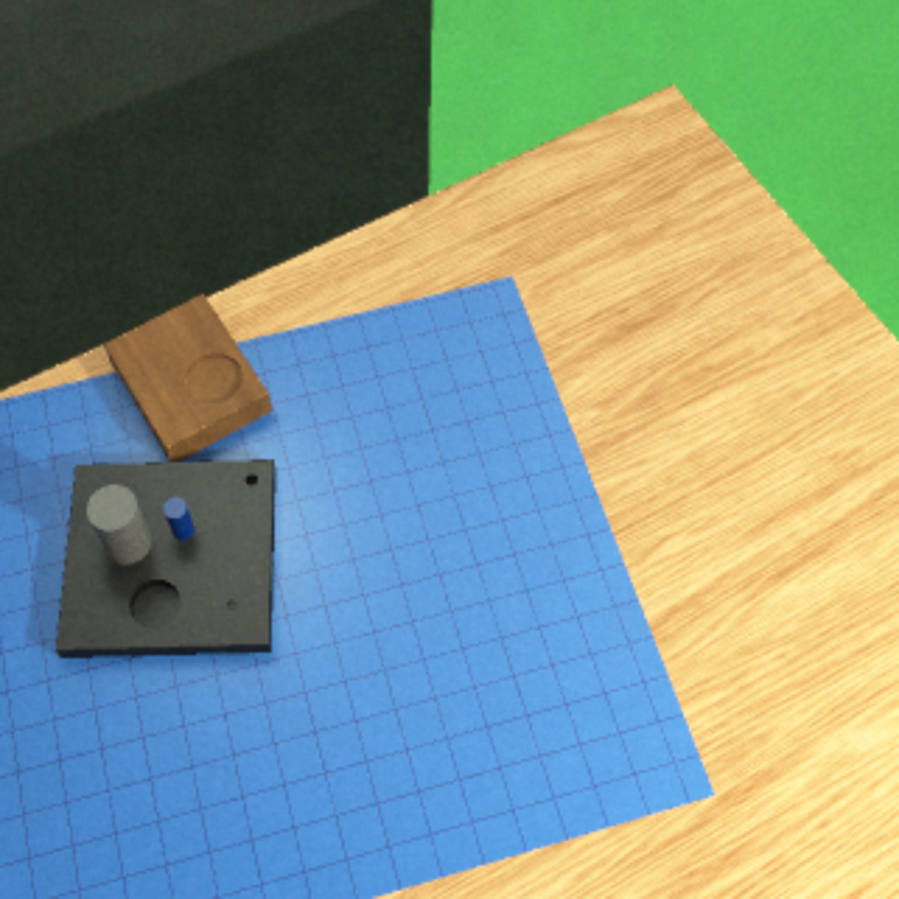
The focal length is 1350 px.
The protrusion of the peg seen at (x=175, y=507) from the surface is 3.1 centimeters.
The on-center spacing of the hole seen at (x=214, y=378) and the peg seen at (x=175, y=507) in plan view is 9.4 centimeters.
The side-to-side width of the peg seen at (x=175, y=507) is 1.3 centimeters.
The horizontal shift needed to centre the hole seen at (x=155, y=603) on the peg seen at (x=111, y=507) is 4.1 centimeters.
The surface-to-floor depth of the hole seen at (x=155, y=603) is 1.0 centimeters.
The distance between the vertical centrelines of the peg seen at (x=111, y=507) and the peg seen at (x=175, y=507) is 3.2 centimeters.
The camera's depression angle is 64 degrees.
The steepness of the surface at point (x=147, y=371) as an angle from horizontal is 0 degrees.
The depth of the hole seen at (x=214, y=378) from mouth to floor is 0.4 centimeters.
